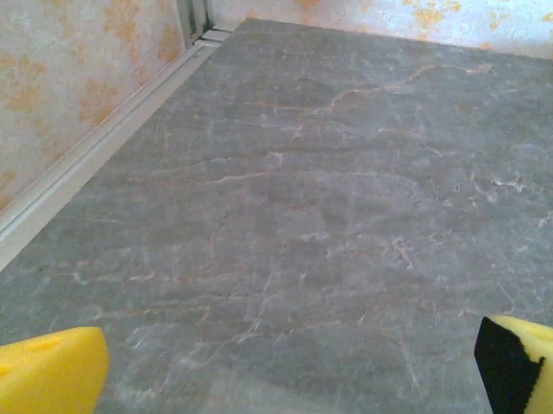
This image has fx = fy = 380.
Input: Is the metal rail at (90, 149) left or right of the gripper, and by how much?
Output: 165 mm left
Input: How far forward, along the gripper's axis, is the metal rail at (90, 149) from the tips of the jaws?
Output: About 223 mm
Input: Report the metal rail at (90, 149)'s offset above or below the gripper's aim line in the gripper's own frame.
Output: 27 mm down
